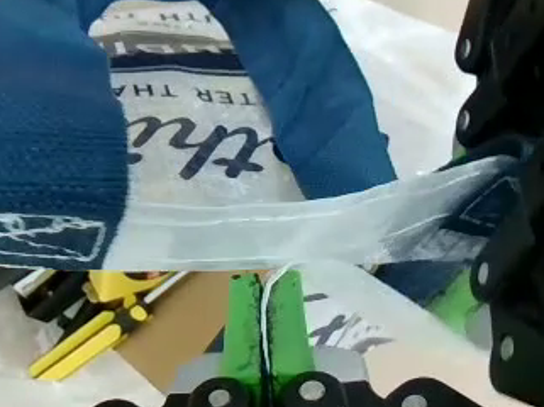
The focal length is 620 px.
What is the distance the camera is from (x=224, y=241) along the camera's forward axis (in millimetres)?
141

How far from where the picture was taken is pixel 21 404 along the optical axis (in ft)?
1.102

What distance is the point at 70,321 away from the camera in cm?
33.6

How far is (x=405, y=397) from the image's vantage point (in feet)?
0.338

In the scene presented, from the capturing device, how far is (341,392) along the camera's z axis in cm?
10.4

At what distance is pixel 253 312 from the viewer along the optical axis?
0.443 feet
